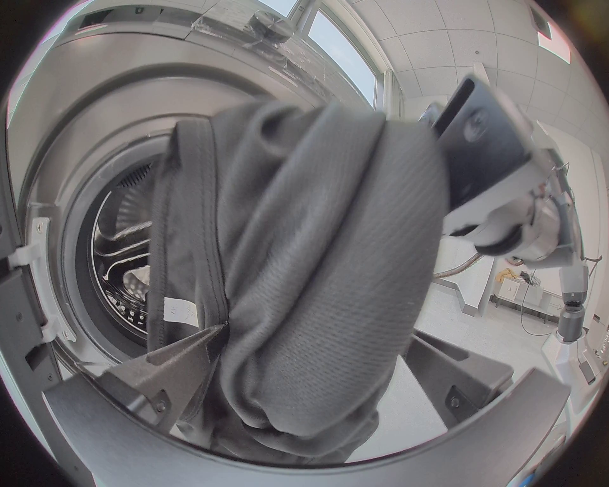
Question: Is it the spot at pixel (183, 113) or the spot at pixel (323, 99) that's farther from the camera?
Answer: The spot at pixel (323, 99)

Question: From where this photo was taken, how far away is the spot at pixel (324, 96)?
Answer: 19.1cm

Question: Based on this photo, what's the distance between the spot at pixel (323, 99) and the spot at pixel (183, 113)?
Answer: 18.9cm

